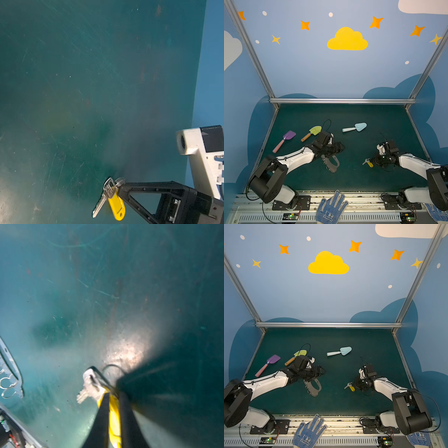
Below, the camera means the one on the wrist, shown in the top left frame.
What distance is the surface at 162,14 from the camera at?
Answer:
Roughly 38.4 cm
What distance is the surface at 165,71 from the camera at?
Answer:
Roughly 42.4 cm
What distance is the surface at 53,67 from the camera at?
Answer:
Roughly 18.0 cm
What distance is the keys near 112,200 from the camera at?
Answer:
Roughly 28.3 cm
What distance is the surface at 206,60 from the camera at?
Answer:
Roughly 65.5 cm
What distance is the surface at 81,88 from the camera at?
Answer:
Roughly 21.6 cm
